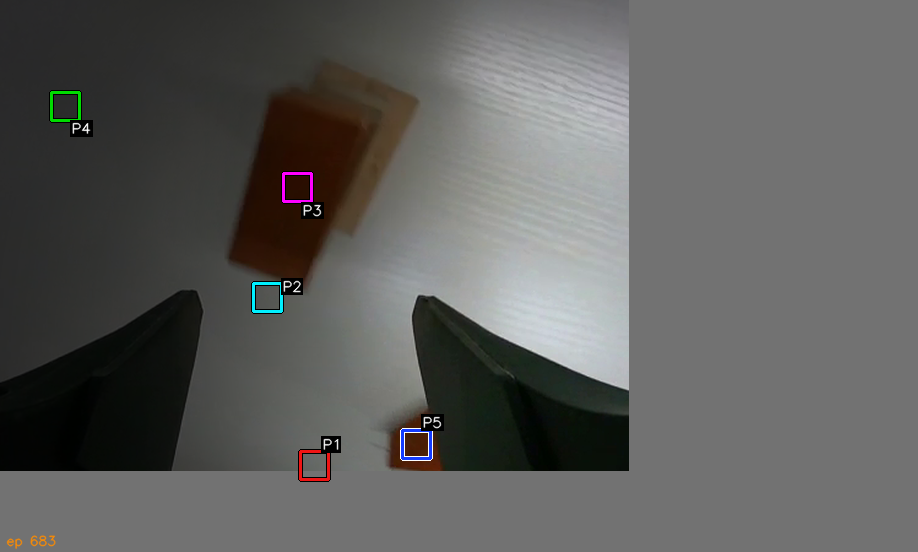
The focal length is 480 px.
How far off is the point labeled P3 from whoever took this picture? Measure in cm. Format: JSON {"answer_cm": 15.2}
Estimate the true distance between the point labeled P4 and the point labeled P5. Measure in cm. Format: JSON {"answer_cm": 27.9}
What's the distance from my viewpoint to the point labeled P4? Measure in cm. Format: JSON {"answer_cm": 26.8}
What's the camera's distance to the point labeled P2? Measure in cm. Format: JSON {"answer_cm": 28.7}
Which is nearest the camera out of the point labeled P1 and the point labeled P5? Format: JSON {"answer": "point labeled P5"}
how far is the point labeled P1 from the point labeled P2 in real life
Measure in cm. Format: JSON {"answer_cm": 13.0}
